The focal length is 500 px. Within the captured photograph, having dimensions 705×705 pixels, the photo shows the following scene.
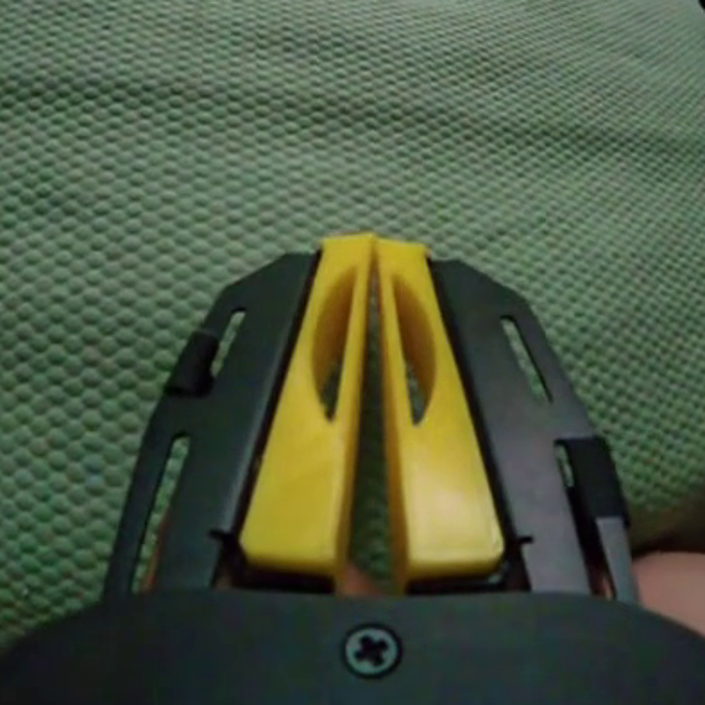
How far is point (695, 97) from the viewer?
12.71 inches

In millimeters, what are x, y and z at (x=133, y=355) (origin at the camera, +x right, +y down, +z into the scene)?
(-86, 3, 189)

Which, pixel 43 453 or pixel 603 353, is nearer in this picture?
pixel 43 453

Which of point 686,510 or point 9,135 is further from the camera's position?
point 686,510

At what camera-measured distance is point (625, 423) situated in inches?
8.73

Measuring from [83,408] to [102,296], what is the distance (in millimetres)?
46

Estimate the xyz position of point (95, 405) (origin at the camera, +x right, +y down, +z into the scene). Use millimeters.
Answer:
(-99, 23, 182)

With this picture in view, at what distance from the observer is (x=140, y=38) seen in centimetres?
22.0

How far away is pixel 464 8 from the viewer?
0.290m

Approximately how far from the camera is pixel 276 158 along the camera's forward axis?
0.225m

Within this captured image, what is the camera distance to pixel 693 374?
238mm

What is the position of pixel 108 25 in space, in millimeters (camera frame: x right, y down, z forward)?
(-137, -171, 216)

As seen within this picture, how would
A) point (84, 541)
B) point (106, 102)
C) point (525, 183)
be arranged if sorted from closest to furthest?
point (84, 541)
point (106, 102)
point (525, 183)

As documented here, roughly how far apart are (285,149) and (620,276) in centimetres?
18.9

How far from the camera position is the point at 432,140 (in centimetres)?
24.8

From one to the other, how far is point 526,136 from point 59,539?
30.7cm

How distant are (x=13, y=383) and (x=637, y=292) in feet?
0.989

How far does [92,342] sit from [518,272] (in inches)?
7.60

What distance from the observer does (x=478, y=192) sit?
0.802 ft

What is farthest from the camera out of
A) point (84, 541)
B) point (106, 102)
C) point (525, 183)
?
point (525, 183)

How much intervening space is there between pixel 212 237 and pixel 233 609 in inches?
6.97

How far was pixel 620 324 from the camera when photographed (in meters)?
0.236

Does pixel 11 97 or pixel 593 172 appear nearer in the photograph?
pixel 11 97
